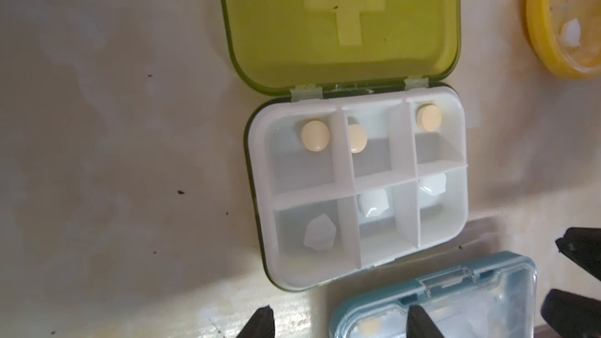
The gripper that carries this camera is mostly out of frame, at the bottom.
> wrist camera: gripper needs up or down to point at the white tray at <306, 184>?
Up.
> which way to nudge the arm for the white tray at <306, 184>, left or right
Left.
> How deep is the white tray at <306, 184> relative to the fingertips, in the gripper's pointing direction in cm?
~3.8 cm.
